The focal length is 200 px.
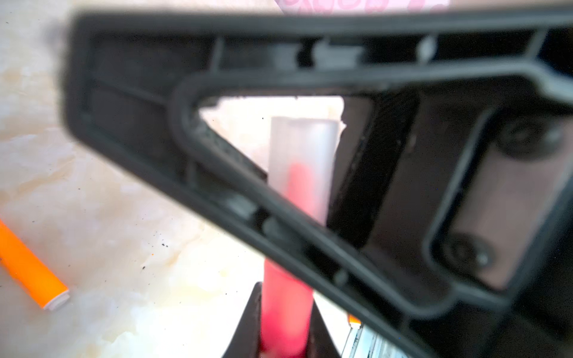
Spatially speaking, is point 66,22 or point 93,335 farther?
point 66,22

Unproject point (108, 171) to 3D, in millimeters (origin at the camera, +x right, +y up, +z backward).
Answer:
(-180, 7, -212)

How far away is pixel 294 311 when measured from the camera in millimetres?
63

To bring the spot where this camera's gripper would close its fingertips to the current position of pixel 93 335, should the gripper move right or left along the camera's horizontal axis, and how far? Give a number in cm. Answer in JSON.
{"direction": "left", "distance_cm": 14.9}

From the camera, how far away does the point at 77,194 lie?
0.191 meters

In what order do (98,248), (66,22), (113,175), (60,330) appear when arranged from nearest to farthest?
(60,330), (98,248), (113,175), (66,22)

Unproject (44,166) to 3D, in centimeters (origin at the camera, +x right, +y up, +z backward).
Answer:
(-21.9, 1.0, -18.6)

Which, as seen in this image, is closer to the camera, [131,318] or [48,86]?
[131,318]

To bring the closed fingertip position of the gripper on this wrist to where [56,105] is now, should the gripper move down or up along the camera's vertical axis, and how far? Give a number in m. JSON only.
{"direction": "up", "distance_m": 0.124}

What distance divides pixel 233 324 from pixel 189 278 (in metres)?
0.067

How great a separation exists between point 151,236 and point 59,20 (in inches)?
11.00

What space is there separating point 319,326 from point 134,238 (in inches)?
8.15

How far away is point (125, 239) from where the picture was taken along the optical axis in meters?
0.197

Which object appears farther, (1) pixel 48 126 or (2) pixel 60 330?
(1) pixel 48 126

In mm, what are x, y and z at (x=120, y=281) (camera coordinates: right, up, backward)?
(-145, -88, -183)

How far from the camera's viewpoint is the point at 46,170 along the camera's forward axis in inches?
7.30

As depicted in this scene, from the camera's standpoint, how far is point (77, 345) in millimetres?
155

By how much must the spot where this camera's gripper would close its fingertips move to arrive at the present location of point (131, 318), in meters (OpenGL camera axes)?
(-0.130, -0.065, -0.083)

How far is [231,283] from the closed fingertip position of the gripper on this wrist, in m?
0.162

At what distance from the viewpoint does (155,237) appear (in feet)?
0.694

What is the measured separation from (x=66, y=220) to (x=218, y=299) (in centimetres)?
15.7

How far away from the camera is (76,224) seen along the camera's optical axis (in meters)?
0.182

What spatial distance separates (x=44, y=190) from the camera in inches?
7.07

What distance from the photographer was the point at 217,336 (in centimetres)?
20.5

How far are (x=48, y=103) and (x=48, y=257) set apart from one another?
149 mm

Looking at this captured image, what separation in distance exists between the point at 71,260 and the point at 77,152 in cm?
10.1

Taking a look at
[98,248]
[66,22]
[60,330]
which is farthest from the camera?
[66,22]
